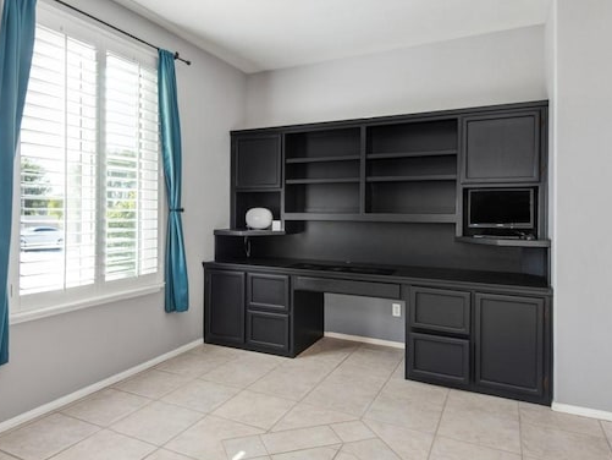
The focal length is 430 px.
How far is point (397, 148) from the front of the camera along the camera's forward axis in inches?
158

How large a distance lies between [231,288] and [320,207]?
3.97 ft

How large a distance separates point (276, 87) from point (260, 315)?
2.40 metres

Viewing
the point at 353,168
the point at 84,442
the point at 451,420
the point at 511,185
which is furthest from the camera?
the point at 353,168

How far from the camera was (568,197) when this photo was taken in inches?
113

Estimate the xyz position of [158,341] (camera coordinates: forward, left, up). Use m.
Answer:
(3.55, 1.24, -0.94)

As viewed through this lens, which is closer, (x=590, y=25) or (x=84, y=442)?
(x=84, y=442)

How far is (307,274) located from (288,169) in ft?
3.72

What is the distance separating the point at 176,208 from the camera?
3.56m

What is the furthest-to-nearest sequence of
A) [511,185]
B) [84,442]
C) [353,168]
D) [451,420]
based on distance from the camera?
[353,168]
[511,185]
[451,420]
[84,442]

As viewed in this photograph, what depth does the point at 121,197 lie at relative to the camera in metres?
3.11

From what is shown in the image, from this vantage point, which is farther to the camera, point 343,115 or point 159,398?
point 343,115

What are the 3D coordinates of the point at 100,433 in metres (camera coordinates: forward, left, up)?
(2.41, 1.18, -1.17)

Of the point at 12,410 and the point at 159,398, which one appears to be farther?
the point at 159,398

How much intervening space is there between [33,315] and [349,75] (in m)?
3.40

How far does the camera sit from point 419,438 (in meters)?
2.51

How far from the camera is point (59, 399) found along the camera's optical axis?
8.89 feet

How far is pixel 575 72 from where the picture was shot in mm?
2853

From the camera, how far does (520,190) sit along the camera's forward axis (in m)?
3.35

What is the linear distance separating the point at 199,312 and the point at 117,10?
262cm

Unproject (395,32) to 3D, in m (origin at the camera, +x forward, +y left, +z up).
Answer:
(3.71, -0.75, 1.68)

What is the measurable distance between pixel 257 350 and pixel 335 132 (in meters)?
2.20

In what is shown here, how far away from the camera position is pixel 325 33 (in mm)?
3700
